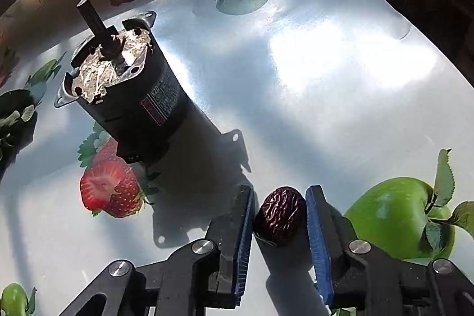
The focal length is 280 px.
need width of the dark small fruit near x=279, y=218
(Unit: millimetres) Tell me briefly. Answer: Width-wise, the dark small fruit near x=279, y=218 comes in at 19 mm.
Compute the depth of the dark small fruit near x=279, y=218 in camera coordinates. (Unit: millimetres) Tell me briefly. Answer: In this image, the depth of the dark small fruit near x=279, y=218 is roughly 111 mm.
